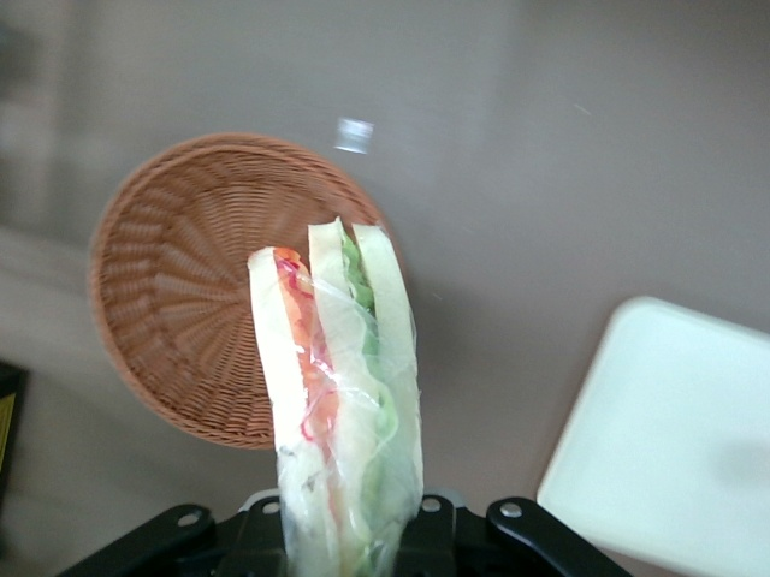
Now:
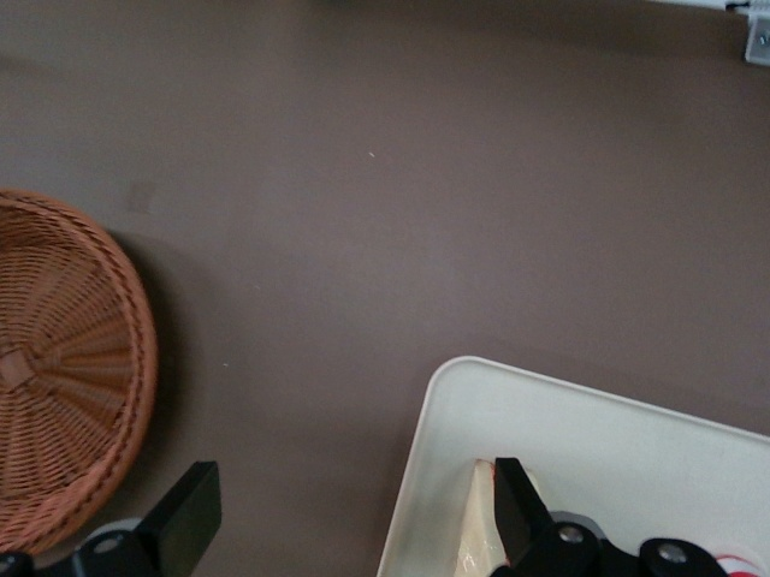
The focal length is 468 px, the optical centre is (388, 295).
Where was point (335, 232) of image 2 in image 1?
[540, 183]
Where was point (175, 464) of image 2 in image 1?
hidden
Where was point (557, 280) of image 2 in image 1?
[730, 238]
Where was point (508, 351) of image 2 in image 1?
[677, 295]
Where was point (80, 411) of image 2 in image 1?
hidden
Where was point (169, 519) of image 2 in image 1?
on the gripper
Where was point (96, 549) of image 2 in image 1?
on the gripper
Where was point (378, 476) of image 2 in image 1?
[559, 386]
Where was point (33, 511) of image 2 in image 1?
hidden
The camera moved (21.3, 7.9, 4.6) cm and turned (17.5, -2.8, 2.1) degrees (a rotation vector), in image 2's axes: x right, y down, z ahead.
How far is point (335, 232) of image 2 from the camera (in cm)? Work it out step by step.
Same point in image 1: (540, 183)
Lens distortion: small
Without the rotation = (540, 183) rotated by (-17.5, 2.8, -2.1) degrees = (560, 322)
Disparity in x = 560 - 335 = 225 px
Pixels from centre = 560 - 388 = 172 px
Depth = (focal length * move right - pixels from centre * move ahead) / disparity = (468 * 21.3 - 172 * 4.6) / 225 = (9968.4 - 791.2) / 225 = 9177.2 / 225 = 40.8 cm
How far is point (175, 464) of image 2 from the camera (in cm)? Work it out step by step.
Same point in image 1: hidden, so can't triangulate
Depth ≈ 39.2 cm
